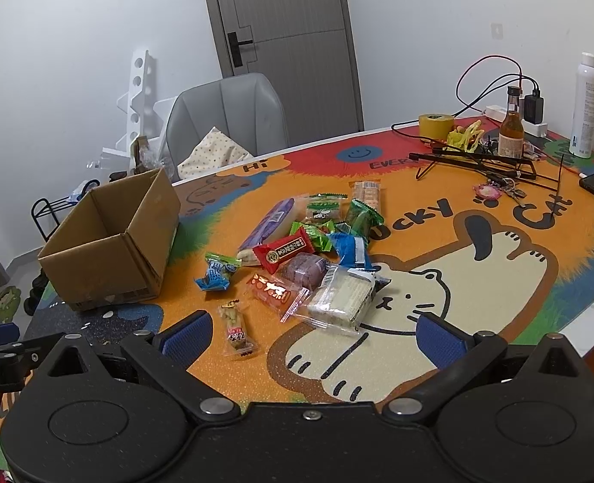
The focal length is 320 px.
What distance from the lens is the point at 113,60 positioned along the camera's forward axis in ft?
5.188

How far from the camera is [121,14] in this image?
1.431 metres

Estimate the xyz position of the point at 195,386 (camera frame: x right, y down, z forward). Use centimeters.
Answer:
(-2.3, 3.2, 6.4)

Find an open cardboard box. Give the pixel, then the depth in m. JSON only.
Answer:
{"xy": [117, 240], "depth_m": 0.317}

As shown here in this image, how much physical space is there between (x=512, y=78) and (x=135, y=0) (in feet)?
6.837

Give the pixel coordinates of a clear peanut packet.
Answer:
[236,329]

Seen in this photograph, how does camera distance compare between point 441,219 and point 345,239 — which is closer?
point 345,239

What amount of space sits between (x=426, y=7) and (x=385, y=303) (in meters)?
1.292

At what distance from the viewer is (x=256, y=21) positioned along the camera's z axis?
167.7 centimetres

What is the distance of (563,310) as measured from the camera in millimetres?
236

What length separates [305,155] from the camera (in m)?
0.677

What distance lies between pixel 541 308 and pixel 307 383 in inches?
9.44

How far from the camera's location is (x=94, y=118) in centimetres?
174.0

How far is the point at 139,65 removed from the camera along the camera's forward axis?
1.612 m

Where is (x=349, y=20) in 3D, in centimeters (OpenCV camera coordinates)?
(33.2, -146.9, 175.6)

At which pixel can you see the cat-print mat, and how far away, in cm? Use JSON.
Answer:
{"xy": [431, 227], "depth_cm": 39.2}

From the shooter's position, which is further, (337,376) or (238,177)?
(238,177)

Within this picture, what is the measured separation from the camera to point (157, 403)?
5.5cm

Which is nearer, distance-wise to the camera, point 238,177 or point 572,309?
point 572,309

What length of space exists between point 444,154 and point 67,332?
2.268ft
